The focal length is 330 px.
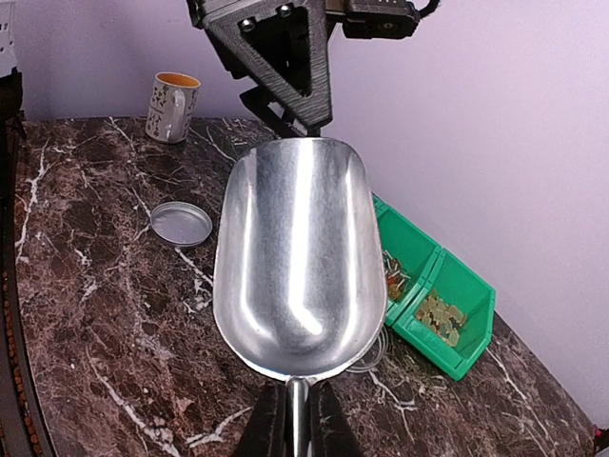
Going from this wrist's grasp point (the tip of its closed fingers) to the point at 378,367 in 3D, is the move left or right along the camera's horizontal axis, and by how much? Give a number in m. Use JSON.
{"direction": "right", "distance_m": 0.100}

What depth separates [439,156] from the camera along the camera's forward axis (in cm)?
65.2

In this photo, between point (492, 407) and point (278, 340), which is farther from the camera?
point (492, 407)

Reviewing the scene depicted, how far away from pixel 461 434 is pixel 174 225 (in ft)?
1.53

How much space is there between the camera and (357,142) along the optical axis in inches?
31.58

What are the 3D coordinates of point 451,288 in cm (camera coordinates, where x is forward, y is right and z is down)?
(49.7, 26.1, 9.8)

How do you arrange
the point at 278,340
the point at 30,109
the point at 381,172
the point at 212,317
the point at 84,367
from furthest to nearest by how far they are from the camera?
the point at 381,172 > the point at 30,109 > the point at 212,317 > the point at 84,367 > the point at 278,340

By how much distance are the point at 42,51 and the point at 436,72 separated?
820mm

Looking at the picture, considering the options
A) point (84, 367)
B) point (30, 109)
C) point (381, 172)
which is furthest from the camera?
point (381, 172)

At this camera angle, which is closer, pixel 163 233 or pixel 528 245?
pixel 163 233

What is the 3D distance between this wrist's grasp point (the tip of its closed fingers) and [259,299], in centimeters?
3.5

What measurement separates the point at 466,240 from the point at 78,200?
2.329 ft

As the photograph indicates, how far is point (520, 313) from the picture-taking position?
54.9 cm

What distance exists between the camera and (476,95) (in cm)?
56.7

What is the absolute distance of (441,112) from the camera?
632 millimetres

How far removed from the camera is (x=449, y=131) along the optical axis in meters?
0.62

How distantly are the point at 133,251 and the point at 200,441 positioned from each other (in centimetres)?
23.0

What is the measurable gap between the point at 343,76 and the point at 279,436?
2.864 feet

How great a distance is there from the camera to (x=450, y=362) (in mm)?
361

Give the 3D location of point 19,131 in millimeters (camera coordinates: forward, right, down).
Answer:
(396, -466, -164)

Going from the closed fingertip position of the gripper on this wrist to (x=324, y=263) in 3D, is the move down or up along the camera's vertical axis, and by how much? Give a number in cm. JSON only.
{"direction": "up", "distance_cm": 4.0}

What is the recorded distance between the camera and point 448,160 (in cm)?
63.7

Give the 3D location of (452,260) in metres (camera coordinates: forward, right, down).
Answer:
(0.484, 0.254, 0.050)

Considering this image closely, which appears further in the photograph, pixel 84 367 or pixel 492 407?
pixel 492 407

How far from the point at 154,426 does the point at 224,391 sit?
75mm

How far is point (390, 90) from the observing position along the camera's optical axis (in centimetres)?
71.1

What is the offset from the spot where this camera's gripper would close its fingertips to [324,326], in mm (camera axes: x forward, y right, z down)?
(14, 10, -19)
